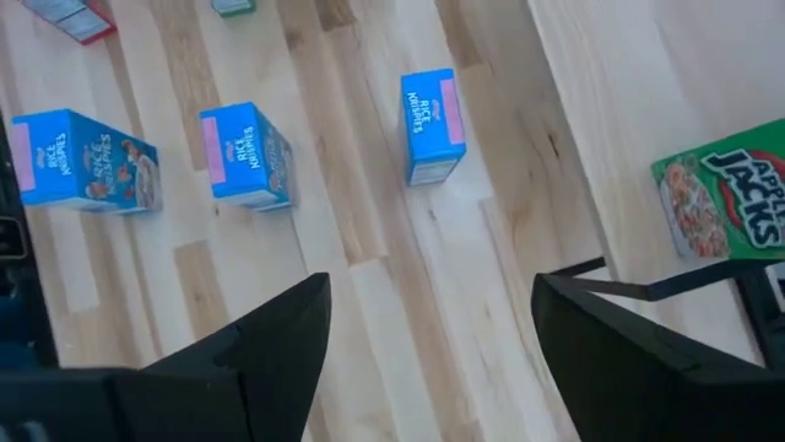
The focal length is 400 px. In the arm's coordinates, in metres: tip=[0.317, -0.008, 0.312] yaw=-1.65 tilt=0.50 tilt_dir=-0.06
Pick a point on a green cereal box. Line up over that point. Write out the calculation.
Green cereal box: at (720, 186)
Going straight down, the gripper lands at: (410, 284)
Offset right in the picture ≈ 0.181 m
Offset up in the picture ≈ 0.059 m
Picture right, in the arm's axes = (cos(yaw), sin(yaw)) = (cos(-1.65), sin(-1.65)) = (-0.079, -0.997)
Picture up, in the arm's axes = (-sin(yaw), cos(yaw)) = (0.997, -0.079)
Move = offset right × picture right + offset up × picture up = 0.181 × (-0.079, -0.997) + 0.059 × (0.997, -0.079) = (0.045, -0.185) m
New position = tip + move = (0.317, -0.008) + (0.045, -0.185) = (0.362, -0.193) m
Length of the move = √(0.045² + (-0.185)²) = 0.190 m
Already lined up (within 0.02 m)? 0.190 ≥ 0.02, so no
